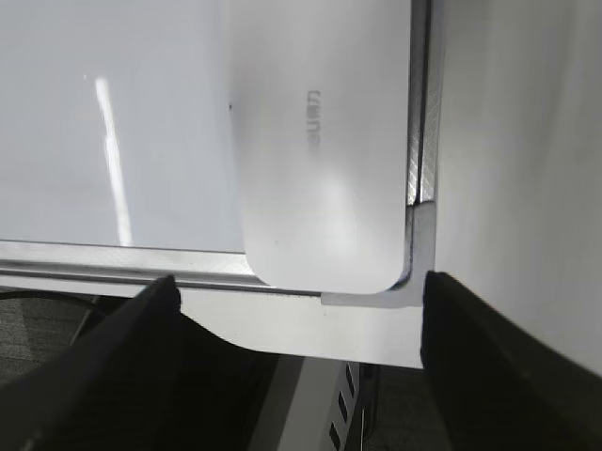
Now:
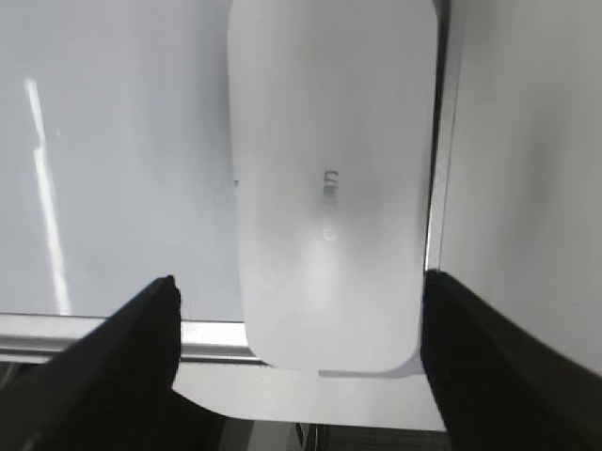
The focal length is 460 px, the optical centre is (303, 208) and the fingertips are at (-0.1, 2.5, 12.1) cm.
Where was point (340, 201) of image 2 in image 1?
[323, 121]
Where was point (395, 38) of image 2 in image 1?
out of view
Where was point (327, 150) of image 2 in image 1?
[309, 67]
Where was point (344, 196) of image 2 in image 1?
[327, 117]
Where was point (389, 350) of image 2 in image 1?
[379, 273]
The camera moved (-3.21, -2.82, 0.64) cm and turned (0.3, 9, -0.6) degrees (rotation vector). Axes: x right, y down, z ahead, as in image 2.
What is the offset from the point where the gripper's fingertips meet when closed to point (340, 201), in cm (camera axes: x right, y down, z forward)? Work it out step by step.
In image 1: (323, 121)
Lens distortion: small
Without the rotation = (323, 121) rotated by (-0.3, -9, 0.6) degrees = (251, 123)
Shift in x = 251 - 340 = -89 px
Pixels from centre = 251 - 303 = -52 px
Depth = (focal length × move right - pixels from centre × move ahead) / shift = (460 × (-3.21) - (-52) × 0.64) / (-89) = (-1476.6 - (-33.28)) / (-89) = -1443.32 / (-89) = 16.2 cm
Right of the camera = (x - centre x) × depth / focal length = (340 - 303) × 16.2 / 460 = 1.3 cm
Down from the camera = (y - centre y) × depth / focal length = (201 - 208) × 16.2 / 460 = -0.2 cm
Offset = (right, down, depth) - fingertips = (1.3, -0.2, 16.2) - (-0.1, 2.5, 12.1) = (1.4, -2.7, 4.1) cm
Between the fingers? no
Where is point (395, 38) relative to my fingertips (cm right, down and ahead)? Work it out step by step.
In image 1: out of view, so can't triangulate
Depth ≈ 15.5 cm
Right of the camera = (x - centre x) × depth / focal length = (395 - 303) × 15.5 / 460 = 3.1 cm
Down from the camera = (y - centre y) × depth / focal length = (38 - 208) × 15.5 / 460 = -5.7 cm
Offset = (right, down, depth) - fingertips = (3.1, -5.7, 15.5) - (-0.1, 2.5, 12.1) = (3.2, -8.2, 3.4) cm
Between the fingers? no
